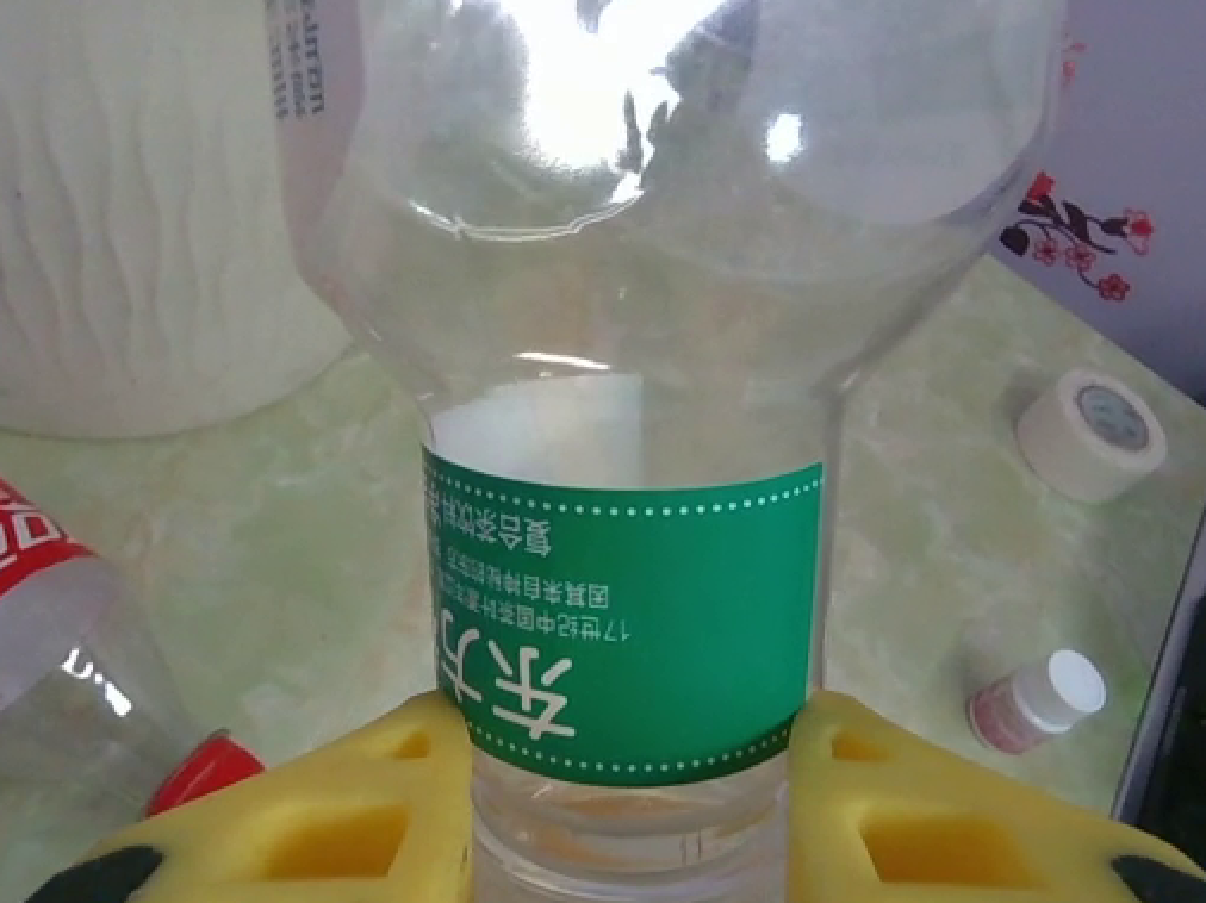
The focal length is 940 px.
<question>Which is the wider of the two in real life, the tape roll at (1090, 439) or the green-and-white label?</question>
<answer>tape roll</answer>
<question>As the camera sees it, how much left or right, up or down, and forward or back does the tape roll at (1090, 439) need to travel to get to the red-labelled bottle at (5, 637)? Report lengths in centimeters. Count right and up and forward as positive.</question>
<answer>-40.8, -4.4, -23.1</answer>
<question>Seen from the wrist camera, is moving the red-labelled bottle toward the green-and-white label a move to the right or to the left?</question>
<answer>right</answer>
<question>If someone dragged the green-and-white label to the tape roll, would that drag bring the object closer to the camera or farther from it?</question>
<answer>farther</answer>
